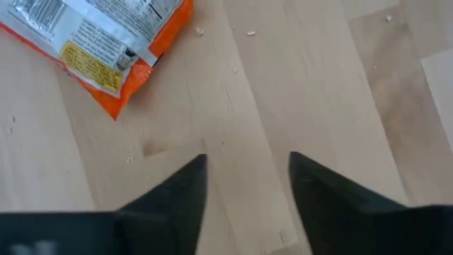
Question: The orange-silver packet, left or right of the fingertips, and how much?
Answer: I'd say 4 inches to the left.

